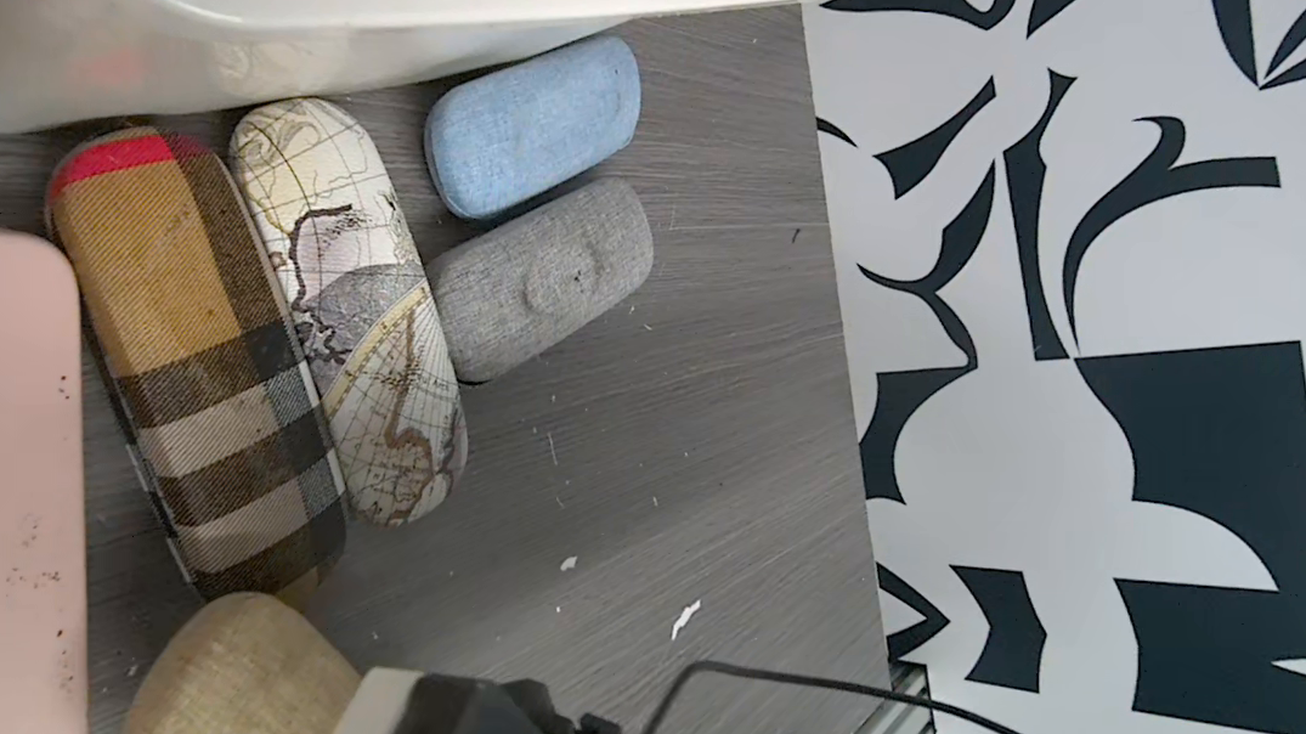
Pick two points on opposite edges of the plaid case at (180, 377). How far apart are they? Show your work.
Physical size ≈ 5.8 cm
Edge pixels: (117, 401), (294, 335)
Size in pixels = √((294 − 117)² + (401 − 335)²) = 189 px
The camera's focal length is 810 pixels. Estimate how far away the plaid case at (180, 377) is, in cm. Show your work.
Depth = focal length × physical size ÷ size in pixels = 810 × 5.8 ÷ 189 = 24.9 cm
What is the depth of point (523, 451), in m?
0.416
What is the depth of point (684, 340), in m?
0.534
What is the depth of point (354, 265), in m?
0.302
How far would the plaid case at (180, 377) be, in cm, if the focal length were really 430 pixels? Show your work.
Depth = focal length × physical size ÷ size in pixels = 430 × 5.8 ÷ 189 = 13.2 cm
